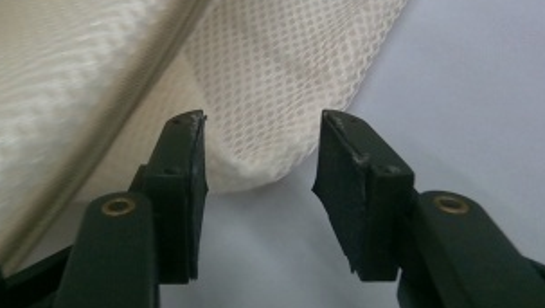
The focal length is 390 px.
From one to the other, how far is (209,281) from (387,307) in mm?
56

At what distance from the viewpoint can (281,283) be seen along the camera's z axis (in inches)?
5.12

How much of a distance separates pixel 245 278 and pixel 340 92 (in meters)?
0.07

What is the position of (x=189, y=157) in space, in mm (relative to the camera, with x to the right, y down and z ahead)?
(-17, 1, 79)

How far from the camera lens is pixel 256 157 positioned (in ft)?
0.43

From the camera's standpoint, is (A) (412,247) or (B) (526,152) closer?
(A) (412,247)

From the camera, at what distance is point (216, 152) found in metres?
0.13

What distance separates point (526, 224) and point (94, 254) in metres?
0.13

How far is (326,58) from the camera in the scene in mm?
154

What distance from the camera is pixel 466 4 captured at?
16.7cm

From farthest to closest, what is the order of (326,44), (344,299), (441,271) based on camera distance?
(326,44) > (344,299) > (441,271)

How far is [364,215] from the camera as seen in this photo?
0.08 meters

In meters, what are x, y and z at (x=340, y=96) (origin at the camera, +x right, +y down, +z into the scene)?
(0.024, -0.021, 0.141)

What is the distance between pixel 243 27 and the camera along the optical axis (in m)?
0.17

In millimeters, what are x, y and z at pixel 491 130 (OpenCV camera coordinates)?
(77, -9, 144)

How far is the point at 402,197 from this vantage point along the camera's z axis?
7.5 cm

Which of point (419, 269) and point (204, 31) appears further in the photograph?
point (204, 31)

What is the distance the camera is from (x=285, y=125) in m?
0.14

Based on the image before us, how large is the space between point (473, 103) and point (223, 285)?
0.11 m

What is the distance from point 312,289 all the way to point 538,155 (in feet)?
0.29

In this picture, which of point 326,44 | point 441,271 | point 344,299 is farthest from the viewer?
point 326,44
